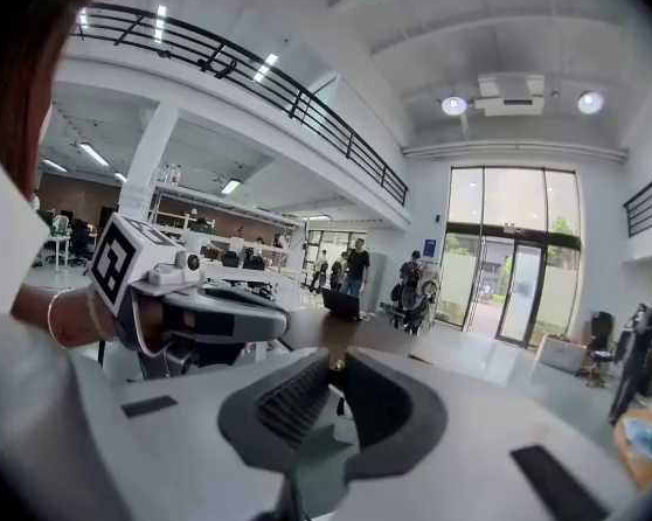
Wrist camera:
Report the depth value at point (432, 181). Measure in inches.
160.3 inches
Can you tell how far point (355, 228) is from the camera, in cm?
543.0 centimetres
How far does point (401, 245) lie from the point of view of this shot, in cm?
452.7 centimetres
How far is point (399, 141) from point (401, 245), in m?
2.878 metres
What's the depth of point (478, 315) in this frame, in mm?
3262 millimetres
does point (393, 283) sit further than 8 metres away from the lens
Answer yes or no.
No
